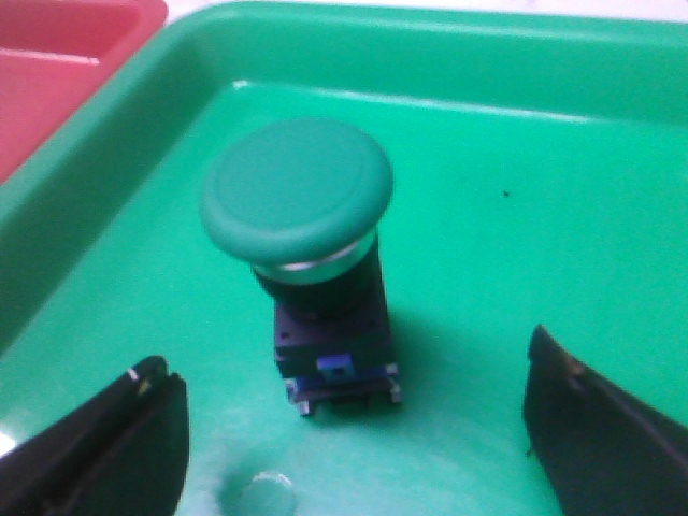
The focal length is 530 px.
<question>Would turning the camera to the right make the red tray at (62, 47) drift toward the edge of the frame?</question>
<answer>yes</answer>
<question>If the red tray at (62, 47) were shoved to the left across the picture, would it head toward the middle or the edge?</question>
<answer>the edge</answer>
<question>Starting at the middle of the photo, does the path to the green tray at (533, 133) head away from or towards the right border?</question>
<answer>towards</answer>
